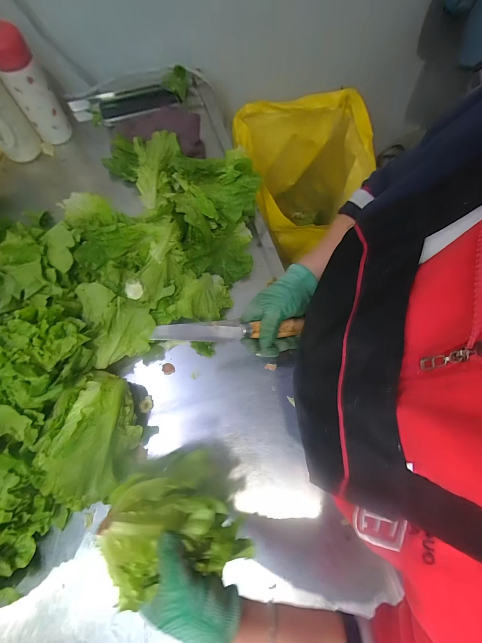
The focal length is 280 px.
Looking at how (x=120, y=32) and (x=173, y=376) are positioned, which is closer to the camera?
(x=173, y=376)

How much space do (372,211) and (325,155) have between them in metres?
0.66

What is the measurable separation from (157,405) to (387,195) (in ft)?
1.31

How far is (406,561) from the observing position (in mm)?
158

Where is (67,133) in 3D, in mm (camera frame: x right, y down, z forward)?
(-354, -373, 619)

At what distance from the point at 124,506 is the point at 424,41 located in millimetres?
1169

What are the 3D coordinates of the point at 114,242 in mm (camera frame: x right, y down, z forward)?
(-217, -130, 500)

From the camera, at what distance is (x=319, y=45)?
65.4 centimetres

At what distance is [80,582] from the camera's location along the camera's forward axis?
0.35 meters

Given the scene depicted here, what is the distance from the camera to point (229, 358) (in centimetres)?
46.6

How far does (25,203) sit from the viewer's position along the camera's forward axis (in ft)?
2.10

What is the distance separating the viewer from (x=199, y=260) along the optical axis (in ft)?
1.68

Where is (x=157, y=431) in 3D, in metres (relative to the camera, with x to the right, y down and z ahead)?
(-0.131, 0.176, 0.421)

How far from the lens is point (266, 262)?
1.758ft

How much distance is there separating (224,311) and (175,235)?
14.9 centimetres

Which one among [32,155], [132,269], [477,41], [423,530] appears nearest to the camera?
[423,530]

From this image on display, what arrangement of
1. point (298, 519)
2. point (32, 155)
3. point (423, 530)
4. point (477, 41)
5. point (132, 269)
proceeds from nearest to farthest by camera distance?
point (423, 530) < point (298, 519) < point (132, 269) < point (32, 155) < point (477, 41)

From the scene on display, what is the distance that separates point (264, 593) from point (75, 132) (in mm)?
917

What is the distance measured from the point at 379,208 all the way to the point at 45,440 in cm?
47.1

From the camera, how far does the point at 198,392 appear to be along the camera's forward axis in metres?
0.45

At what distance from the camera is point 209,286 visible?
484 millimetres

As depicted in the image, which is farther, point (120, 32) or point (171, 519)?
point (120, 32)

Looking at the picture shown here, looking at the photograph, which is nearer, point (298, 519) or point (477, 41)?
point (298, 519)
